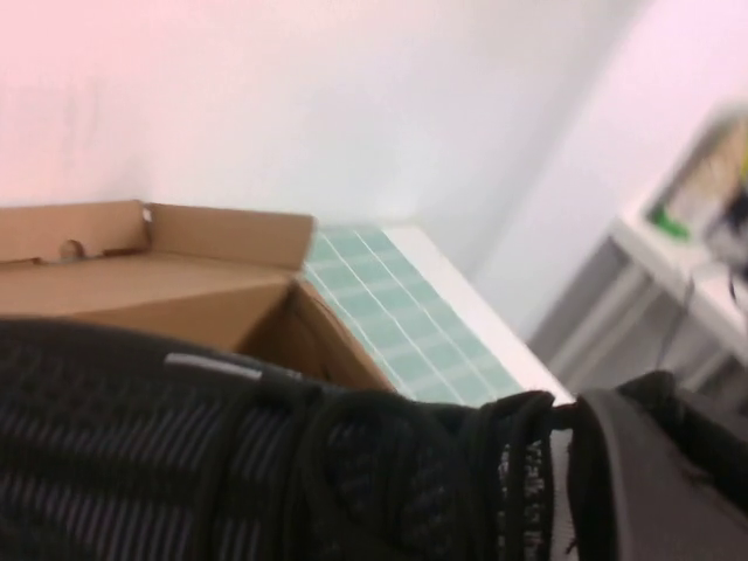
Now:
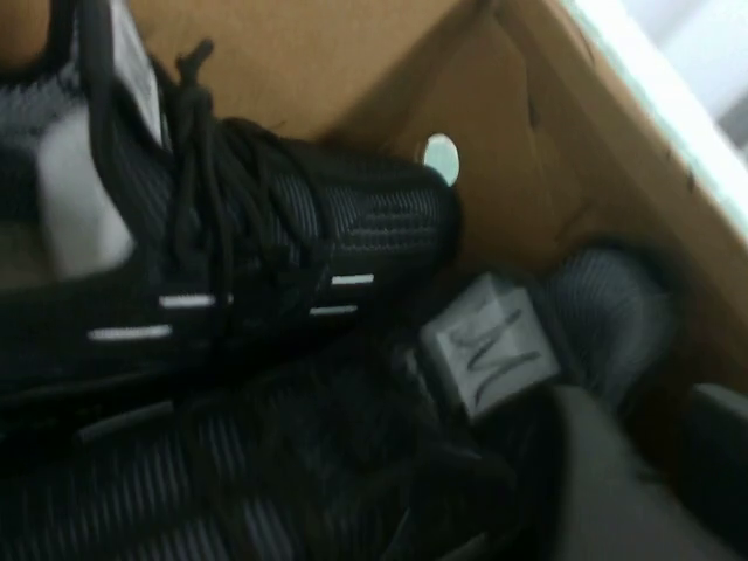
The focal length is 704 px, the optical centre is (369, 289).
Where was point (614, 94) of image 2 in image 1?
[365, 367]
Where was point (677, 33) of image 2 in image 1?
[490, 260]
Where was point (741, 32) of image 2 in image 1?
[543, 251]
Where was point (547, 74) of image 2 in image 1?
[330, 355]
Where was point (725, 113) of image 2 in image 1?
[553, 307]
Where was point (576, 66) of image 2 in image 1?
[344, 351]
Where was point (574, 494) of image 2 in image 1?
on the gripper
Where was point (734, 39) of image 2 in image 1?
[539, 256]
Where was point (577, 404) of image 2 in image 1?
on the gripper
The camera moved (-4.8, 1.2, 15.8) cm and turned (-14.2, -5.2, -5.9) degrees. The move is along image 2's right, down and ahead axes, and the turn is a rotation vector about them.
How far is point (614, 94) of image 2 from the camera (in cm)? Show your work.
Same point in image 1: (365, 367)
Lens distortion: small
With the camera's turn undone = (365, 367) rotated by (14.2, 5.2, 5.9) degrees = (430, 194)
Disparity in x = 430 - 614 = -184 px
Pixels from centre = 430 - 369 = 61 px
Depth = (focal length * move right - pixels from centre * move ahead) / disparity = (704 * (-4.8) - 61 * 15.8) / (-184) = (-3379.2 - 963.8) / (-184) = -4343 / (-184) = 23.6 cm
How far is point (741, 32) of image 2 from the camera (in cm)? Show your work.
Same point in image 1: (543, 251)
Lens distortion: small
With the camera's turn undone = (543, 251) rotated by (14.2, 5.2, 5.9) degrees = (635, 90)
Disparity in x = 635 - 741 = -106 px
Pixels from centre = 635 - 369 = 266 px
Depth = (focal length * move right - pixels from centre * move ahead) / disparity = (704 * (-4.8) - 266 * 15.8) / (-106) = (-3379.2 - 4202.8) / (-106) = -7582 / (-106) = 71.5 cm
